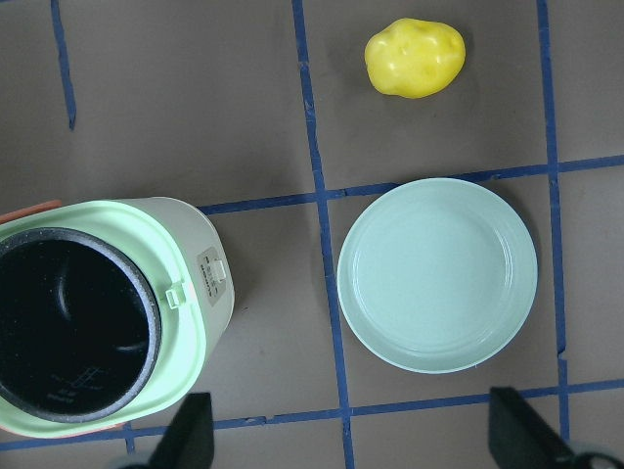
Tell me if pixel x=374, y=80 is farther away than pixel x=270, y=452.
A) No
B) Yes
A
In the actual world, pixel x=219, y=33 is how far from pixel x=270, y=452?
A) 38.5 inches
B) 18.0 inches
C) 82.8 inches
B
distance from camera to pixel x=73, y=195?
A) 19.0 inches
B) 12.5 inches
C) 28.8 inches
A
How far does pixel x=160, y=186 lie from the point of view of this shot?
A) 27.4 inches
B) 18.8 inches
B
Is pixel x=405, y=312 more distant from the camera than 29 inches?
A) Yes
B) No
B
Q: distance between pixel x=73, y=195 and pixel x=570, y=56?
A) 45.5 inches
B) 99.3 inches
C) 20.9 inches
C
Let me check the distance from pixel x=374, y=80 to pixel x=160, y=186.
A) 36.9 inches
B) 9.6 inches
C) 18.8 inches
B
